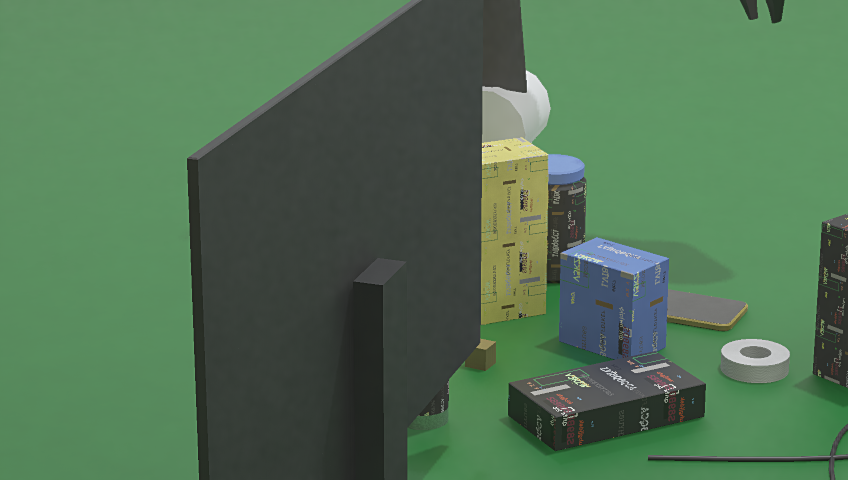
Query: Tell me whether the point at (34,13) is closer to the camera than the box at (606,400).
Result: Nope
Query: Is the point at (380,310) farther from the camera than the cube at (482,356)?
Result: Nope
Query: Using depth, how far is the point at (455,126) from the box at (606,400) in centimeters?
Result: 34 cm
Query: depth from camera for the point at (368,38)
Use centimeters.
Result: 185 cm
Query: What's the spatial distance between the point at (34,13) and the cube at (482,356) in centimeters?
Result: 155 cm
